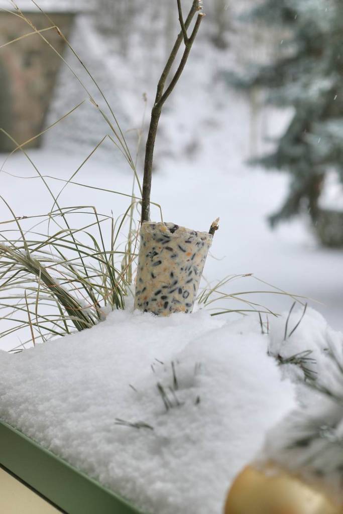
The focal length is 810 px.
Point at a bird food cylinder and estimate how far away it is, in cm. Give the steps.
Position in the image: (169, 268)
Edge pixels: (159, 315), (179, 227)
Size in pixels = √((179 − 159)² + (315 − 227)²) = 90 px
Actual size ≈ 9.5 cm
Depth = focal length × actual size ÷ size in pixels = 810 × 9.5 ÷ 90 = 85.5 cm
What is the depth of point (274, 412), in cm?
59.0
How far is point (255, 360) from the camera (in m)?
0.622
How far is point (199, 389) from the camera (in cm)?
61.6
